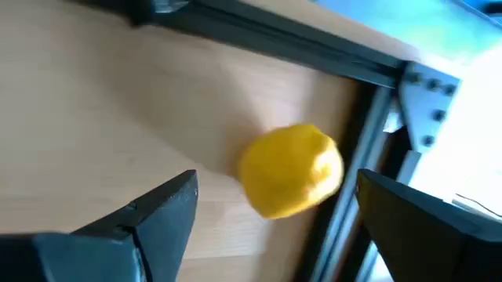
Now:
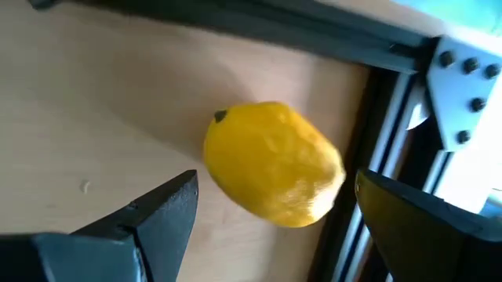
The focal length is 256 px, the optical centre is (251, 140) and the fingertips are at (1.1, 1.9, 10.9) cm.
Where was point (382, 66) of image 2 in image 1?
[366, 80]
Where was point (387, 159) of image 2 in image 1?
[369, 156]
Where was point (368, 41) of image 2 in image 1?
[356, 61]
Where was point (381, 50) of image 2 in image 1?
[365, 68]
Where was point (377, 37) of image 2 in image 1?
[363, 58]
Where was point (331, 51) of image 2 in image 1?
[329, 68]
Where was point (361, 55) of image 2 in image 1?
[351, 72]
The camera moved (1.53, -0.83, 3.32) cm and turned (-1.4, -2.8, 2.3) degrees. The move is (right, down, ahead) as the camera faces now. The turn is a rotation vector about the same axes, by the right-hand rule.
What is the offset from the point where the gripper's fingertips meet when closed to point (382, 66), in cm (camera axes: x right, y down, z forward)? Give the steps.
Match in image 1: (366, 80)
Lens distortion: small
Corrected for the turn = (366, 80) rotated by (1.4, 2.8, -2.3) degrees = (379, 67)
Disparity in x = 379 - 382 = -3 px, too small to triangulate
Estimated depth ≈ 12.7 cm
Right of the camera = (x - centre x) · depth / focal length = (382 - 251) · 12.7 / 256 = 6.5 cm
Down from the camera = (y - centre y) · depth / focal length = (66 - 140) · 12.7 / 256 = -3.7 cm
Offset = (right, down, depth) - fingertips = (6.5, -3.7, 12.7) - (1.1, 1.9, 10.9) = (5.4, -5.6, 1.8) cm
Would closing now pinch that exact spot? no
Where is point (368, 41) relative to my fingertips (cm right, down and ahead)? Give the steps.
Match in image 1: (356, 61)
Lens distortion: small
Corrected for the turn = (356, 61) rotated by (1.4, 2.8, -2.3) degrees = (368, 48)
Disparity in y = 48 - 41 = 7 px, too small to triangulate
Estimated depth ≈ 12.0 cm
Right of the camera = (x - centre x) · depth / focal length = (368 - 251) · 12.0 / 256 = 5.5 cm
Down from the camera = (y - centre y) · depth / focal length = (41 - 140) · 12.0 / 256 = -4.6 cm
Offset = (right, down, depth) - fingertips = (5.5, -4.6, 12.0) - (1.1, 1.9, 10.9) = (4.4, -6.5, 1.1) cm
Would closing now pinch that exact spot? no
